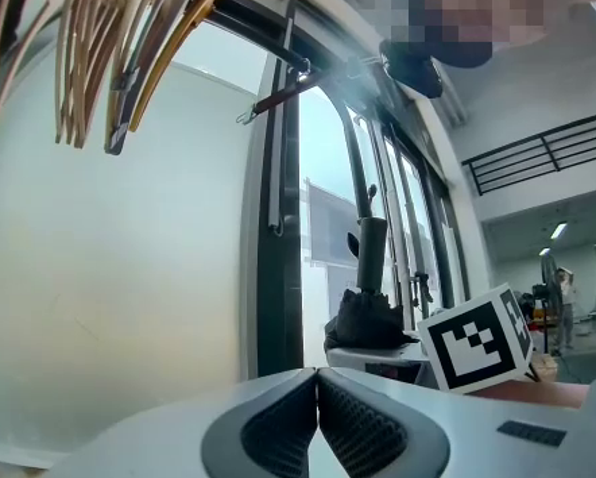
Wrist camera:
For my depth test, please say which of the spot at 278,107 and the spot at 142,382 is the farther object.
the spot at 278,107

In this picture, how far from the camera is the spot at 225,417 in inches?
2.1 inches

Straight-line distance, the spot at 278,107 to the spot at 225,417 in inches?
31.6 inches

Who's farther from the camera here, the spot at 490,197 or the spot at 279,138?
the spot at 490,197

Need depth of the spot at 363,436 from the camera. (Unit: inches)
2.2 inches

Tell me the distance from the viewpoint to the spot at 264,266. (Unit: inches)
18.6 inches

